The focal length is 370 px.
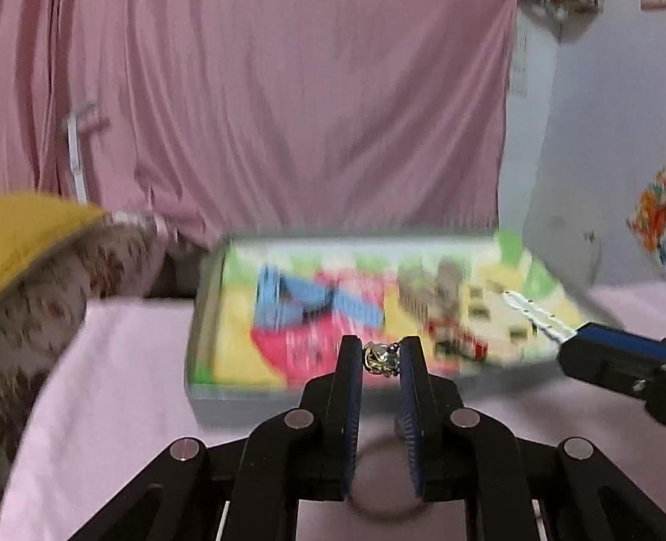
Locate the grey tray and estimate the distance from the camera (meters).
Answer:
(241, 401), 0.194 meters

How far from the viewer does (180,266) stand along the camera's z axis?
1306 mm

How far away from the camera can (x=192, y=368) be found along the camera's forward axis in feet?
0.697

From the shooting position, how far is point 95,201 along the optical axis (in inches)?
43.63

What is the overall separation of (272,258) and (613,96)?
117.1 cm

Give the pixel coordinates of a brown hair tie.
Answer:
[385,514]

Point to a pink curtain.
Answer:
[241, 75]

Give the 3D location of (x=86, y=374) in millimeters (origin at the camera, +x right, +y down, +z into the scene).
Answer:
(-190, 80, 231)

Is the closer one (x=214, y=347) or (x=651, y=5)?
(x=214, y=347)

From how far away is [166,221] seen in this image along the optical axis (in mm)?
1121

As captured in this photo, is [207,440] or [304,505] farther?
[207,440]

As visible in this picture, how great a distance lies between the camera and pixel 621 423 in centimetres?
20.2

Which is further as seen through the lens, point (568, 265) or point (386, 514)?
point (568, 265)

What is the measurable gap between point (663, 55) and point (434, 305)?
3.563ft

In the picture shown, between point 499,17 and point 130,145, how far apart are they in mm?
1336

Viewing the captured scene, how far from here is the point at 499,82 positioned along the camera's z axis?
107.5 cm

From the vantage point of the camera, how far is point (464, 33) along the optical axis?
98.2 cm

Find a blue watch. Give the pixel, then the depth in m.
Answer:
(289,304), 0.281 m

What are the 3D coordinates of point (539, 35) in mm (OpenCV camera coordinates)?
(738, -871, 1011)

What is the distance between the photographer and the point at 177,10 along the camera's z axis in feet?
2.894

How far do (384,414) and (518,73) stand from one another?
1.337 m
